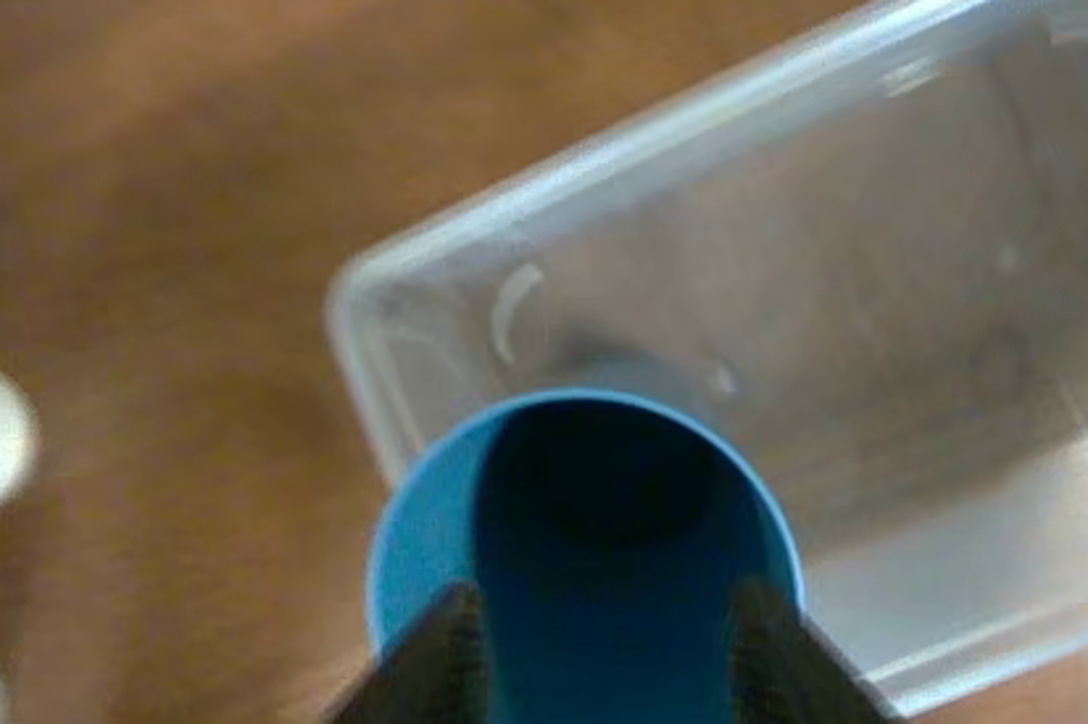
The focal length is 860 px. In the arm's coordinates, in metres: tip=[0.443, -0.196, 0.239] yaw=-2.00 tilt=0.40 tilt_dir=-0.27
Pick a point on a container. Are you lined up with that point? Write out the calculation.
Container: at (1044, 304)
Going straight down, the gripper lands at: (653, 369)
Gap right in the picture ~ 0.151 m
Gap up in the picture ~ 0.028 m
Picture right, in the arm's axes = (cos(yaw), sin(yaw)) = (cos(-2.00), sin(-2.00)) = (-0.416, -0.909)
Picture up, in the arm's axes = (-sin(yaw), cos(yaw)) = (0.909, -0.416)
Move = gap right * picture right + gap up * picture up = 0.151 * (-0.416, -0.909) + 0.028 * (0.909, -0.416) = (-0.037, -0.149) m
Goal = tip + move = (0.443, -0.196) + (-0.037, -0.149) = (0.406, -0.345) m
Length of the move = sqrt((-0.037)**2 + (-0.149)**2) = 0.154 m
Lined up (within 0.02 m)? 0.154 >= 0.02, so no
